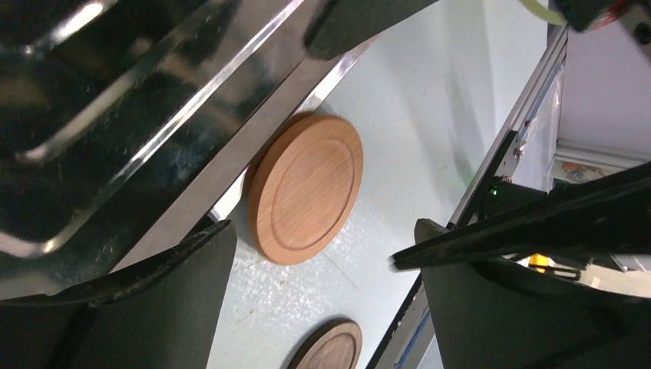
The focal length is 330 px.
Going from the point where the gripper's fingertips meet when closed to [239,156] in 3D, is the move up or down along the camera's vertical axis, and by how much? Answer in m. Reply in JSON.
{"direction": "up", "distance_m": 0.032}

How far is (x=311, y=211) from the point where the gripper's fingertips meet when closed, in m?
0.04

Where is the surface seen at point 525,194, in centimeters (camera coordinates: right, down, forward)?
(24.0, 1.2, 39.9)

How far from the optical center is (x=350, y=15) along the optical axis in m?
0.11

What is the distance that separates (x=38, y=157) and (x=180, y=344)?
7.7 cm

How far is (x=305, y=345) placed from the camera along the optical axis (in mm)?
242

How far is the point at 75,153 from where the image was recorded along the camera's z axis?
0.11 m

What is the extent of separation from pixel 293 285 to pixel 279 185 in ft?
0.28

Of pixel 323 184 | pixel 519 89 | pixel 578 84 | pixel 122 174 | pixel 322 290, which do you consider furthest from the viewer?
pixel 578 84

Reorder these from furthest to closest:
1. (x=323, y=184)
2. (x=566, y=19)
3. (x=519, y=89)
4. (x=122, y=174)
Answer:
(x=519, y=89) > (x=323, y=184) > (x=122, y=174) > (x=566, y=19)

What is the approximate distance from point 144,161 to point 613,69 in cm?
67.0

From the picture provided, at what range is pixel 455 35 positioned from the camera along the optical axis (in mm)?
276

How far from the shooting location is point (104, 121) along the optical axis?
11.7cm

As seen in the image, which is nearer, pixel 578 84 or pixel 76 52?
pixel 76 52

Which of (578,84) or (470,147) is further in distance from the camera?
(578,84)

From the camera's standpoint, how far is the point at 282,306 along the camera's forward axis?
214 mm

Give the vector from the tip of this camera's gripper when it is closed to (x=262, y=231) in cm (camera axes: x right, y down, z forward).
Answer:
(-3.1, 0.4, 1.6)

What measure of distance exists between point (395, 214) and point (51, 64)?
244mm

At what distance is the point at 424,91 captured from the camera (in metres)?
0.27

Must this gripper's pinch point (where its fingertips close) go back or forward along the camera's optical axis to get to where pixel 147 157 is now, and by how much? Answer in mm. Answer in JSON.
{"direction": "back", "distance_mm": 18}

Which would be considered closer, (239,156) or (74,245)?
(74,245)

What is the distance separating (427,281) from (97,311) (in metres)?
0.11

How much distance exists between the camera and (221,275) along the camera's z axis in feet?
0.43

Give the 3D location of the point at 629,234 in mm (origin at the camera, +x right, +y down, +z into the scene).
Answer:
(51, 8, 55)

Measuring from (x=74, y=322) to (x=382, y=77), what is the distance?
20.9 centimetres

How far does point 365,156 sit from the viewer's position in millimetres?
233

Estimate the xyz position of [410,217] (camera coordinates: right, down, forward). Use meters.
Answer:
(0.077, 0.031, 0.309)
